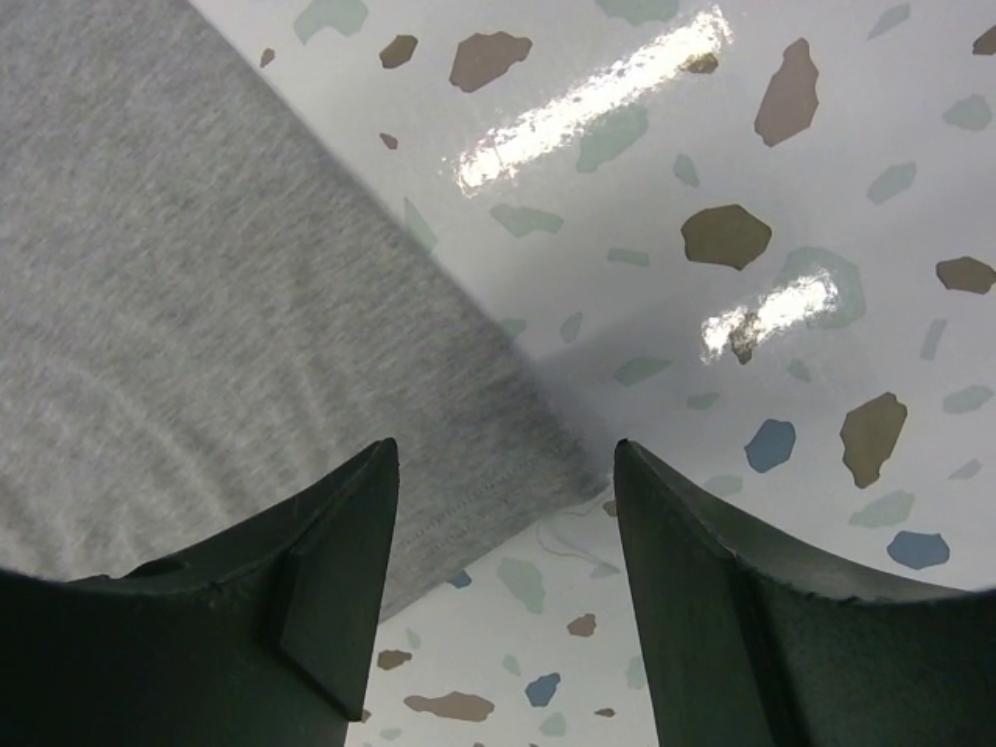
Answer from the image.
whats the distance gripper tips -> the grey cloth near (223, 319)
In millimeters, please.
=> Approximately 97 millimetres.
